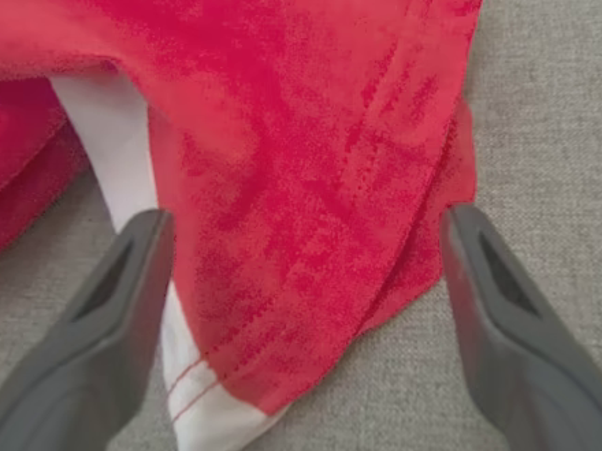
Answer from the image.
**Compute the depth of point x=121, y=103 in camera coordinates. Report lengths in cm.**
15.5

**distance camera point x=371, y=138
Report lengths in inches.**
6.0

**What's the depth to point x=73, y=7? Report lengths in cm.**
15.8

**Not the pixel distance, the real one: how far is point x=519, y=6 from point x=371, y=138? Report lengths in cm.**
8.8

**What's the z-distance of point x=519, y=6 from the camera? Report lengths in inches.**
8.0

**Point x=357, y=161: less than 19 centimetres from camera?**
yes

